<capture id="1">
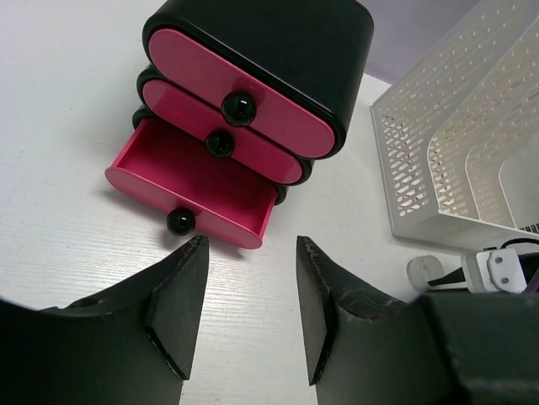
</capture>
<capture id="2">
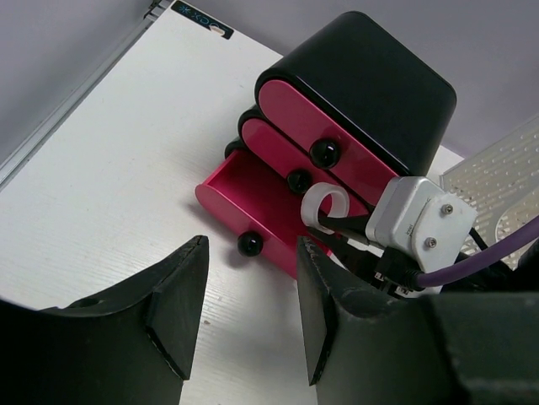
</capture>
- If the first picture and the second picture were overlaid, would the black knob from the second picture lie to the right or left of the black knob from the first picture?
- right
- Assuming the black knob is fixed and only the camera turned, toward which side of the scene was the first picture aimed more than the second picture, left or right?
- right
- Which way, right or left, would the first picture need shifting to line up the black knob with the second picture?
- right
